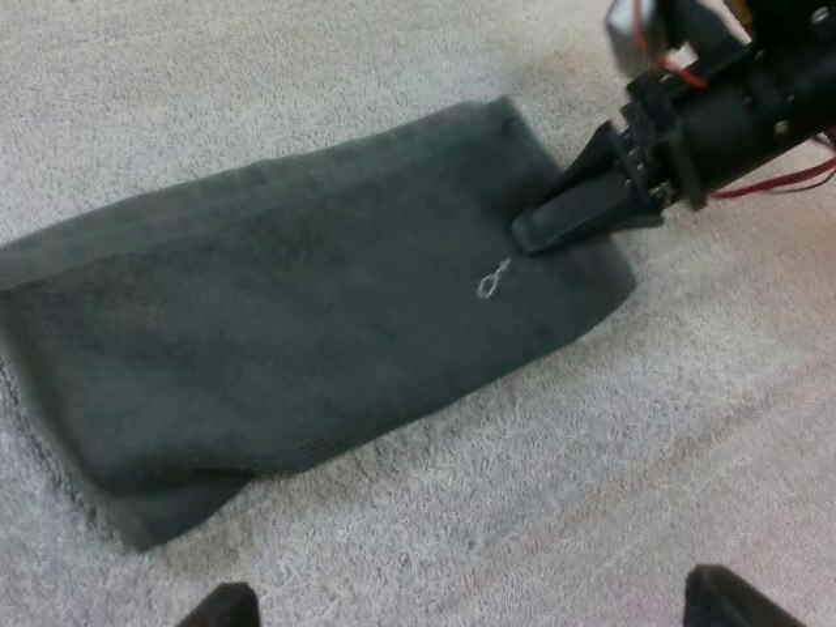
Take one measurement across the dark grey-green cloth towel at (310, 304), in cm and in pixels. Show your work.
Real span ≈ 14.4 cm
Endpoints: (244, 167), (374, 437)
Apparent span = √((374 − 244)² + (437 − 167)²) = 300 px
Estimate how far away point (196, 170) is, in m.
0.380
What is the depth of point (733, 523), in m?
0.414
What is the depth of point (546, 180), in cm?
44.8
